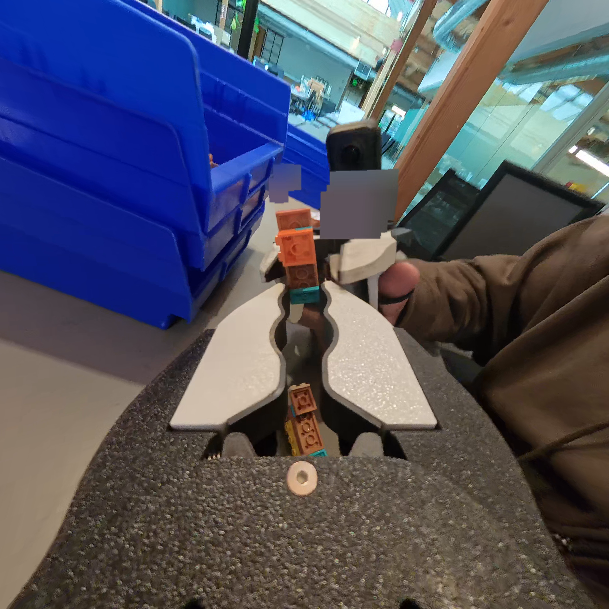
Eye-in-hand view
Along the camera's optical axis, how much farther is the spot at 439,29 than the spot at 285,503, in inches?
163
Depth of the spot at 403,48 from the viewer, in inches?
169
What's the z-distance of the spot at 118,262 from the camera, in inches?
6
Who is nearer to the camera, the spot at 265,276 or the spot at 507,163?
spot at 265,276
Where along the depth axis is the spot at 442,15, counting from the camera, in inches?
175
Give an estimate of the distance between the spot at 403,48 and the spot at 285,503. In inches, please.
247
